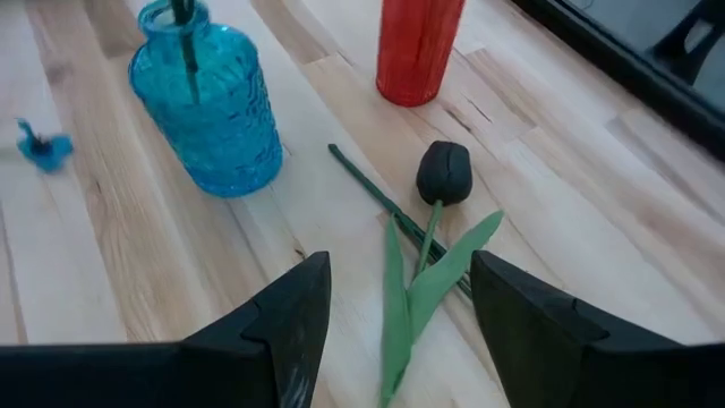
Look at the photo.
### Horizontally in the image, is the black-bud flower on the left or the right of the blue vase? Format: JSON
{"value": "right"}

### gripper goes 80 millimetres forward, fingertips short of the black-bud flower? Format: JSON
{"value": true}

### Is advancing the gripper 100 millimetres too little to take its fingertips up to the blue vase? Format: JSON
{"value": false}

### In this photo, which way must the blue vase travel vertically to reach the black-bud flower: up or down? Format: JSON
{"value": "down"}

